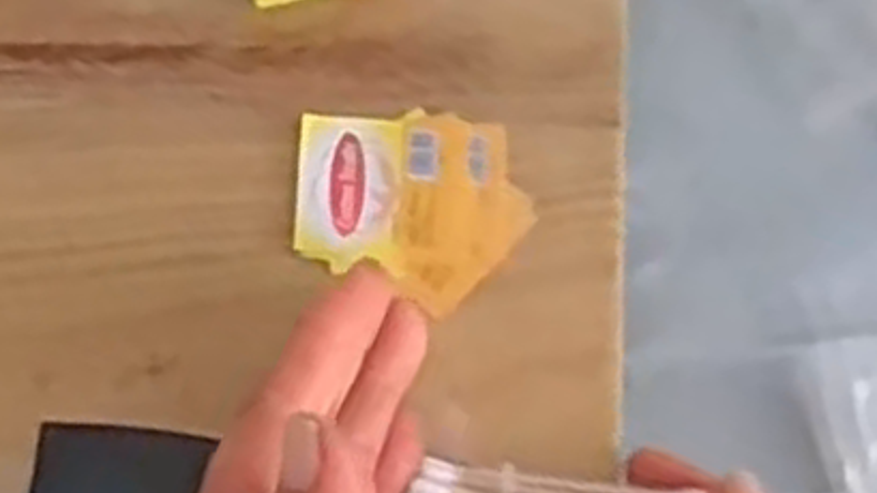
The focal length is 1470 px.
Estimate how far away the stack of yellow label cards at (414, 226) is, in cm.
39.3
